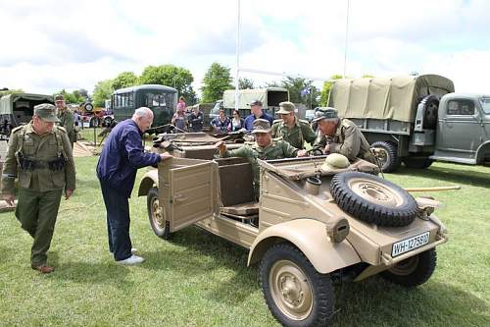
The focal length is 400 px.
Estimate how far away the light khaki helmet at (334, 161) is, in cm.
363.5
